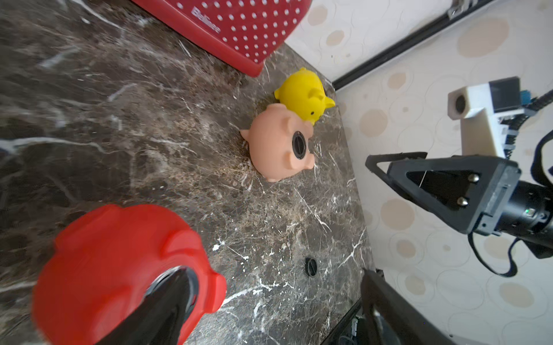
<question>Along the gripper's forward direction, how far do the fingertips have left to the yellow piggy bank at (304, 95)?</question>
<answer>I'd say 373 mm.</answer>
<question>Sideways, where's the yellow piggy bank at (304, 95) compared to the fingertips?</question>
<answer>Something like 65 mm to the right.</answer>
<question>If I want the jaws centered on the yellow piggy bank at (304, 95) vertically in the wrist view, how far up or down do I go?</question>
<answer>38 mm up relative to the gripper axis.</answer>
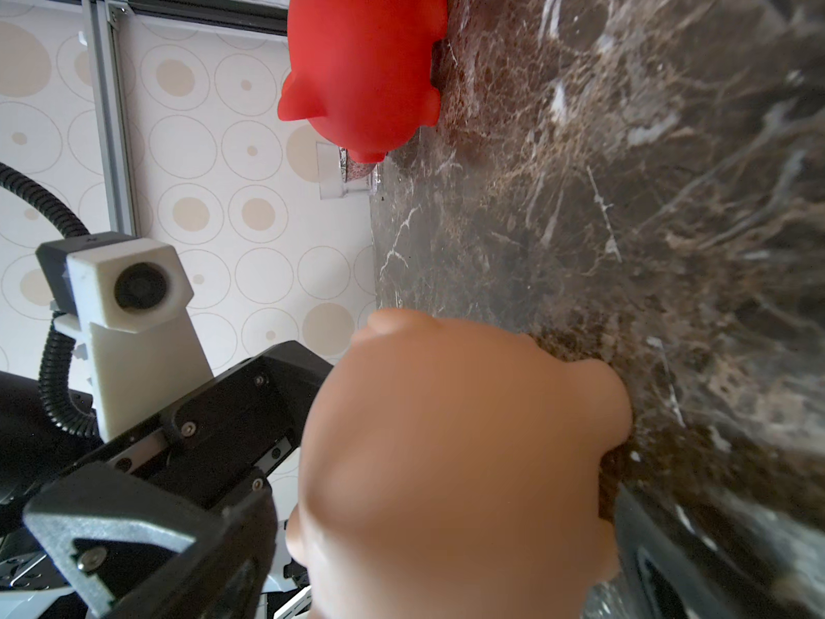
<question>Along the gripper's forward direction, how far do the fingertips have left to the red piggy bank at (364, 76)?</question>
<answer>I'd say 201 mm.</answer>
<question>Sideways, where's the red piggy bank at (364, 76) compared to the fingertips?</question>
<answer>Something like 55 mm to the left.</answer>
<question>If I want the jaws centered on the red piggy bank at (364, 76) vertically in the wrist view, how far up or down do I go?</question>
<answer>113 mm up relative to the gripper axis.</answer>
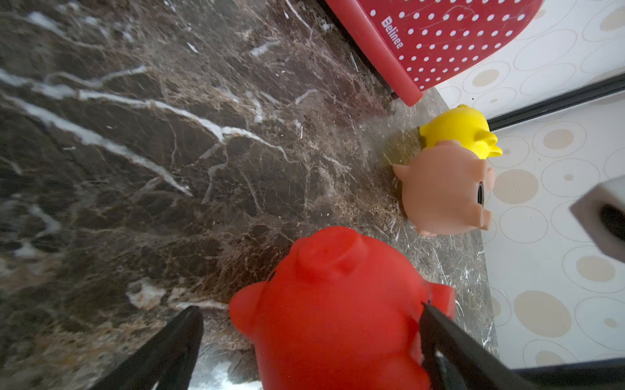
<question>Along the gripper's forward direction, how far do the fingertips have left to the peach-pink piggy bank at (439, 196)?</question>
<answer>I'd say 178 mm.</answer>
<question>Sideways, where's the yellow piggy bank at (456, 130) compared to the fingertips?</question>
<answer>Something like 259 mm to the right.</answer>
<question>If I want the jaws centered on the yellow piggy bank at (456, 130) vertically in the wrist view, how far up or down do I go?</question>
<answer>9 mm up relative to the gripper axis.</answer>
